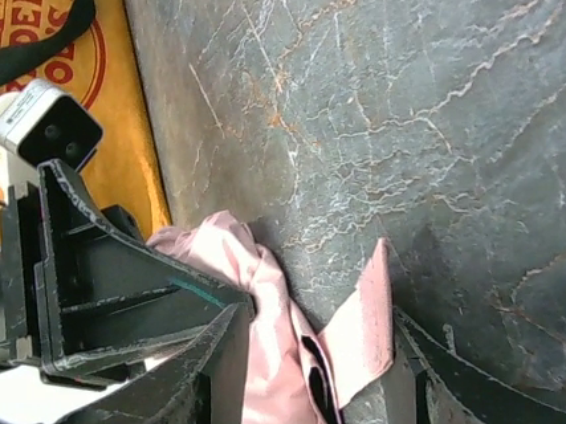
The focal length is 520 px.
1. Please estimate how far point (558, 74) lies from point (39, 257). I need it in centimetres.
roughly 23.0 cm
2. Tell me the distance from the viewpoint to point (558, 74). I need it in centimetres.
8.6 cm from the camera.
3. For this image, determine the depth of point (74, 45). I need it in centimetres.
49.5 cm, roughly.
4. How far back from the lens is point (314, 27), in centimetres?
It's 16.6 cm away.
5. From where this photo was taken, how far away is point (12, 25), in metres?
Close to 0.491 m.
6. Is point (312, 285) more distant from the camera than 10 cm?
yes
